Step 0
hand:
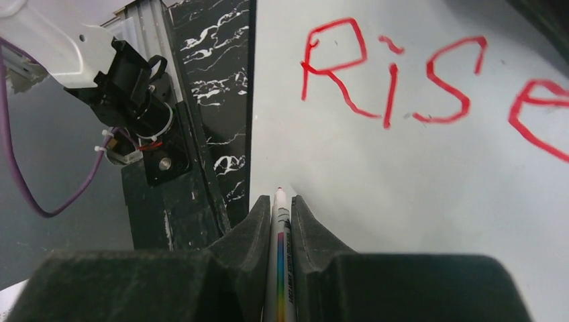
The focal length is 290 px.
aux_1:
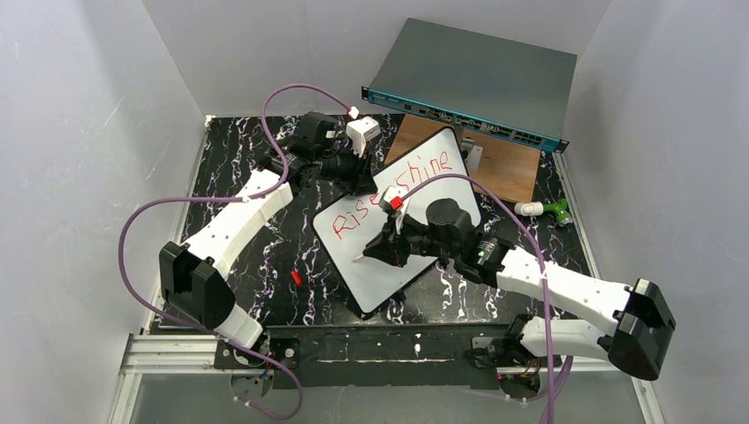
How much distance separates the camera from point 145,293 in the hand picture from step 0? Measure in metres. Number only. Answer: 0.030
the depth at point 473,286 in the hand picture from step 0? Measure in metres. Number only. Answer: 0.031
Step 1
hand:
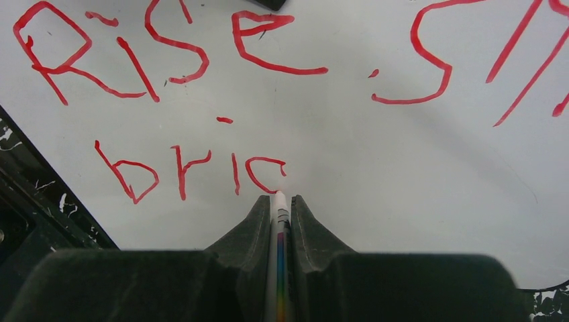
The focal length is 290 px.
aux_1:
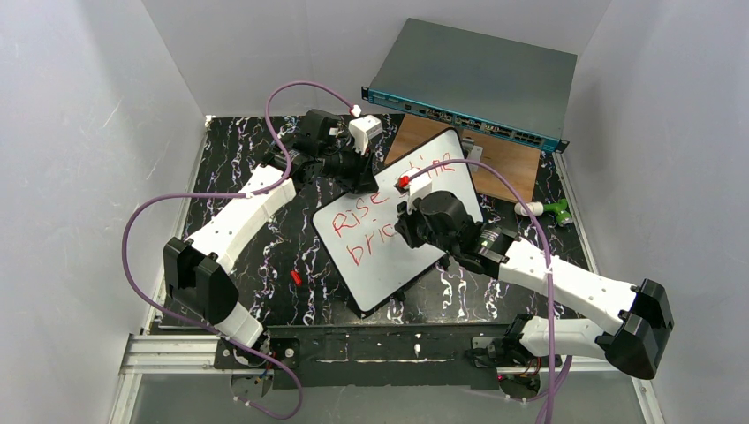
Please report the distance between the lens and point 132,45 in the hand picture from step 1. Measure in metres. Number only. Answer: 0.136
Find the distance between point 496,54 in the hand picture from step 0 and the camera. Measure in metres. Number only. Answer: 0.121
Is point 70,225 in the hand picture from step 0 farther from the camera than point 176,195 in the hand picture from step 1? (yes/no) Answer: Yes
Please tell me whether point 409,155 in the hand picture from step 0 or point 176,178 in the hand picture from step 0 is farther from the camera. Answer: point 176,178 in the hand picture from step 0
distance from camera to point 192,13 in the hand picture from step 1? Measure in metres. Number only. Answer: 0.125
